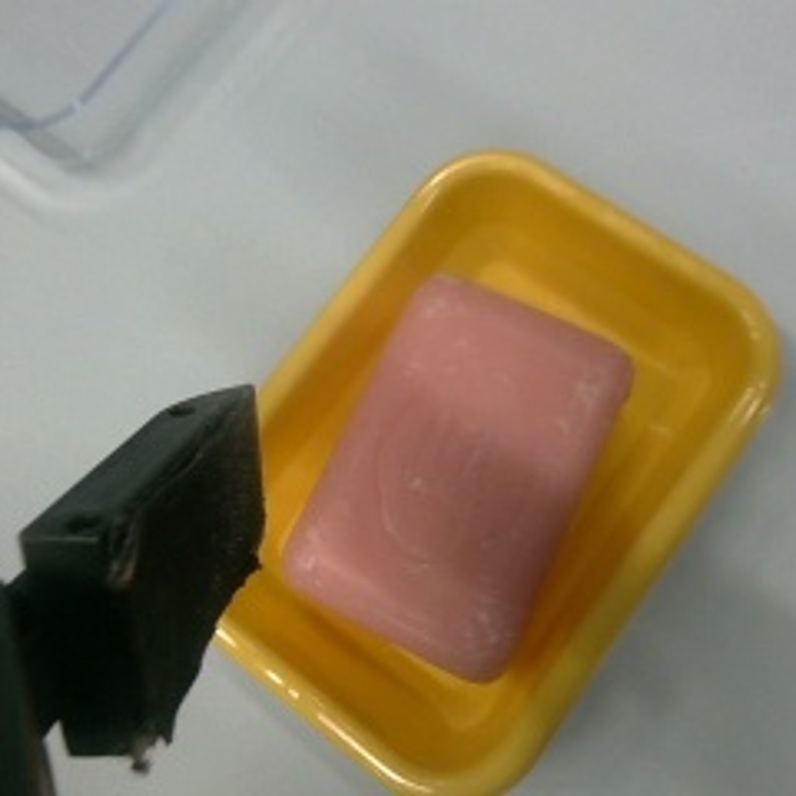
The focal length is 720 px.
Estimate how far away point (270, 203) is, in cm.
21.0
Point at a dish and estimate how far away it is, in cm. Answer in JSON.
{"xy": [499, 223], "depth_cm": 18.0}
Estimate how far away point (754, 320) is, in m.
0.16
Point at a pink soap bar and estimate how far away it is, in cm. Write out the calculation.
Position in the image: (439, 505)
Opposite edges: (382, 630), (541, 313)
Apparent span = sqrt((541 - 382)^2 + (630 - 313)^2) = 355 px
Physical span ≈ 7.3 cm
Distance = focal length * physical span / apparent span = 720 * 7.3 / 355 = 14.8 cm
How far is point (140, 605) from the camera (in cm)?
6.7
